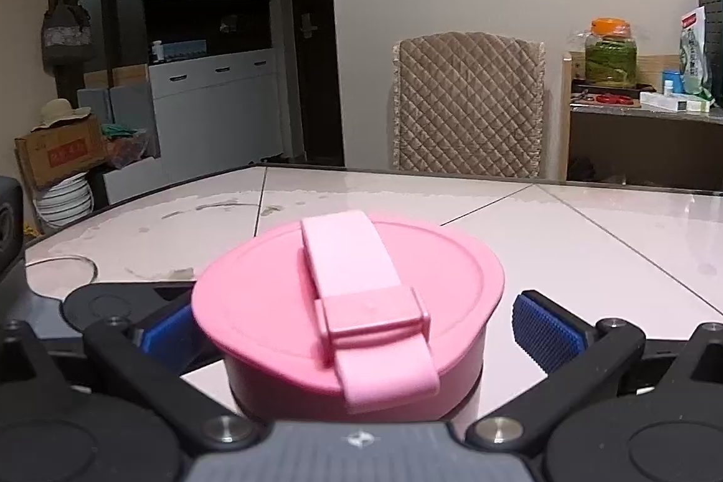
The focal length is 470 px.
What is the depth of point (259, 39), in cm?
309.3
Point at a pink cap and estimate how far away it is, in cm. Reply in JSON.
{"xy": [349, 314], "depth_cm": 9.8}
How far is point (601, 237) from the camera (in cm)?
43.6
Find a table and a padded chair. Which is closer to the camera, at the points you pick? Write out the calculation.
Table: pixel (610, 226), depth ≈ 45.8 cm
Padded chair: pixel (470, 105), depth ≈ 121.4 cm
Compare the depths: 45.8 < 121.4
Answer: table
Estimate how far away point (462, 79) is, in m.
1.211
